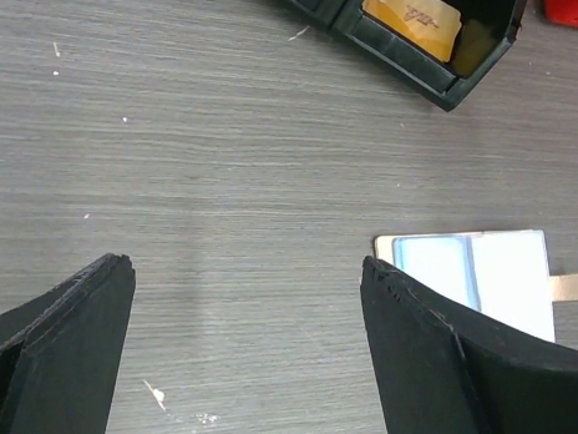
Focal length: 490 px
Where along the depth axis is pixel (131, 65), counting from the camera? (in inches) 13 in
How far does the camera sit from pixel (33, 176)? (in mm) 307 mm
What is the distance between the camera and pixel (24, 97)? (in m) 0.31 m
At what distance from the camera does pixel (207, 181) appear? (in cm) 35 cm
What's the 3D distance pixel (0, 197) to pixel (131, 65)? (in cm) 13 cm
